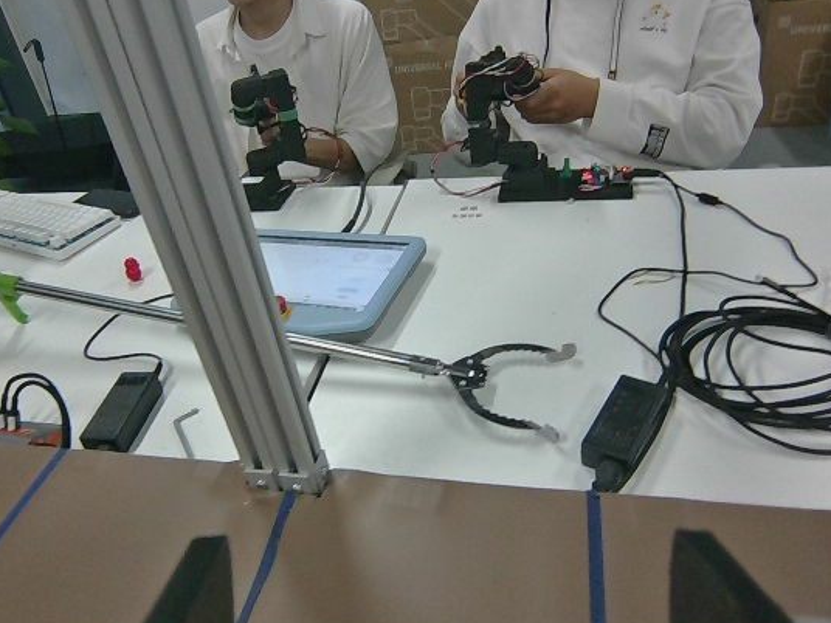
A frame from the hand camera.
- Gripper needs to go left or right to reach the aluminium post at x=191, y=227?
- Left for the aluminium post at x=191, y=227.
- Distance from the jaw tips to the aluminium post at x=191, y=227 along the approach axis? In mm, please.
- Roughly 294 mm.
